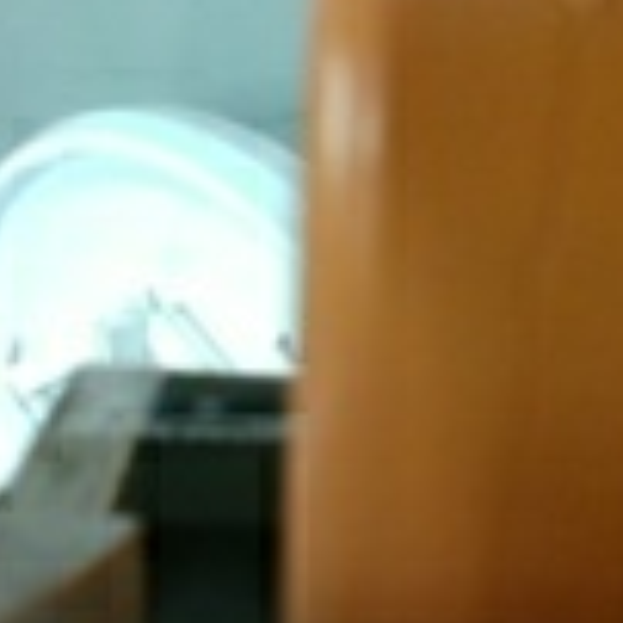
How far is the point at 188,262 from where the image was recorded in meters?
0.234

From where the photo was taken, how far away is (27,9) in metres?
0.429

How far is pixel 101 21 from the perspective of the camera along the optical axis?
0.389 meters

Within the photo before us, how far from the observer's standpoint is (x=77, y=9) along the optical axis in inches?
15.76

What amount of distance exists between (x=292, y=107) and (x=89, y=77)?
127 mm

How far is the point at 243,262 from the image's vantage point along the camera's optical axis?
21.3cm

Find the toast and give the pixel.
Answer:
[502,305]

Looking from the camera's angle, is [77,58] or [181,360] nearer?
[181,360]

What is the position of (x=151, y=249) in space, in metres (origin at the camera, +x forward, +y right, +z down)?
(0.245, -0.041, -0.016)

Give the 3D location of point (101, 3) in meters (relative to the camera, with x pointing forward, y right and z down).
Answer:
(0.386, -0.084, -0.124)

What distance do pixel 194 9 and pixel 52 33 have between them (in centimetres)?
10.3

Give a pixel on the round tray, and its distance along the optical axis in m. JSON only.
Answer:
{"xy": [101, 262], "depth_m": 0.265}

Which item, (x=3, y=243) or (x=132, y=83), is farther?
(x=132, y=83)

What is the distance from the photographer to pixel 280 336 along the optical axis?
21.2 cm

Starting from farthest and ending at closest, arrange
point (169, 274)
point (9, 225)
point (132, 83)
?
1. point (132, 83)
2. point (9, 225)
3. point (169, 274)

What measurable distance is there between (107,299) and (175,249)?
3.8cm

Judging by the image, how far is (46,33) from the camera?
42.2 centimetres

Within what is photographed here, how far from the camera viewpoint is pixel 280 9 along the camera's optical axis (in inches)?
12.28
